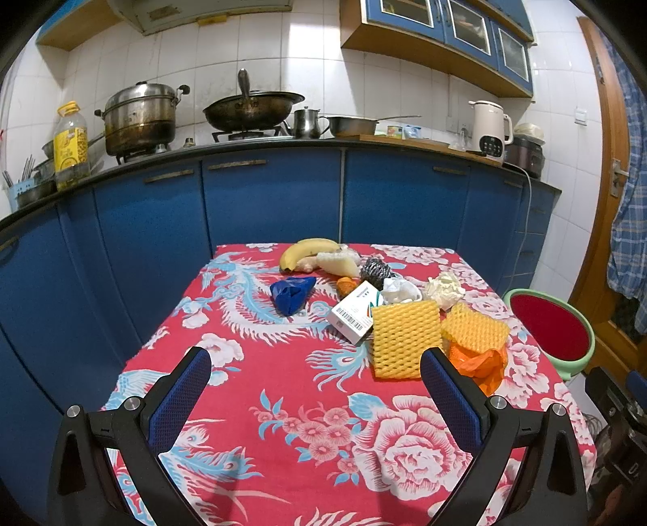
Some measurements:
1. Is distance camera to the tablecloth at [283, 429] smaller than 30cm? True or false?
true
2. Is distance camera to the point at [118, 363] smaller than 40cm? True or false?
false
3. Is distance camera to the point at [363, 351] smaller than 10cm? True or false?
false
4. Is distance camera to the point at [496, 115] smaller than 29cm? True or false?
false
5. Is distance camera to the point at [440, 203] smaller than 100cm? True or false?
true
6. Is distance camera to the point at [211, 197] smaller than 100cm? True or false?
true
